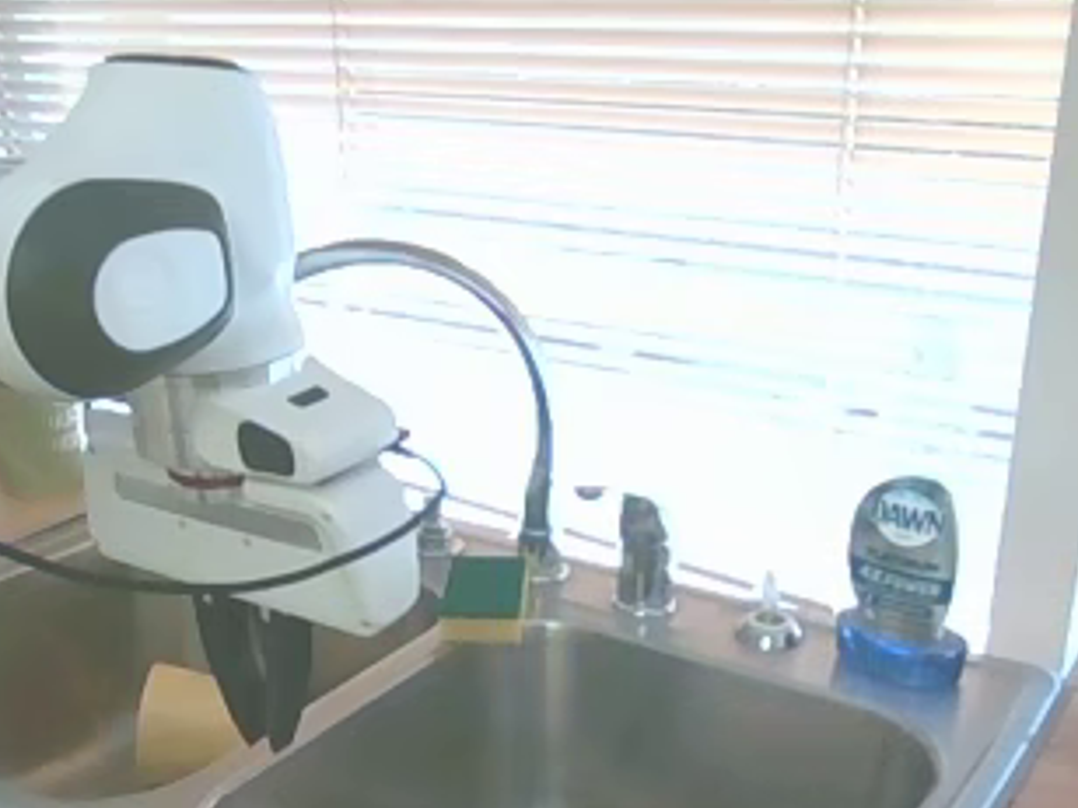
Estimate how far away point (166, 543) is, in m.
0.707
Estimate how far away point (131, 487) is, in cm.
71.1
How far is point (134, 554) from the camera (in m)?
0.728
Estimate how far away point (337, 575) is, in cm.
63.7
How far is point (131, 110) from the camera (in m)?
0.557
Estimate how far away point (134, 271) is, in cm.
53.1
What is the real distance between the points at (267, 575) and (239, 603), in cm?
6.0
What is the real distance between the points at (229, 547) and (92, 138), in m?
0.208
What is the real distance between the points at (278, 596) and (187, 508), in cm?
6.9
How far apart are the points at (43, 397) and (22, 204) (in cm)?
7.5
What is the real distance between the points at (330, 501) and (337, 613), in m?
0.060
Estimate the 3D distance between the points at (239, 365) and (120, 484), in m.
0.134
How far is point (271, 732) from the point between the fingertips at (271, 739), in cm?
2.3
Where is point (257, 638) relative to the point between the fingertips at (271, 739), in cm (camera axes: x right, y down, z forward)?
0.0, -5.7, -4.8
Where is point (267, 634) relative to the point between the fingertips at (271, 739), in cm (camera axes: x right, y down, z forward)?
0.7, -5.9, -5.4
